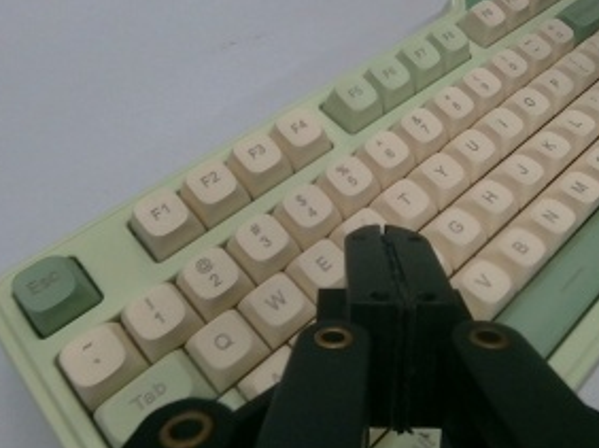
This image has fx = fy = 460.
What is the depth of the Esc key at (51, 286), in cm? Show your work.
True size ≈ 1.9 cm
Edge pixels: (36, 264), (73, 319)
Size in pixels = √((73 − 36)² + (319 − 264)²) = 66 px
Distance = focal length × true size / size in pixels = 460 × 1.9 / 66 = 13.2 cm
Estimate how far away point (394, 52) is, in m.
0.197
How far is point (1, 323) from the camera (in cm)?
13.3
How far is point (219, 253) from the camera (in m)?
0.140
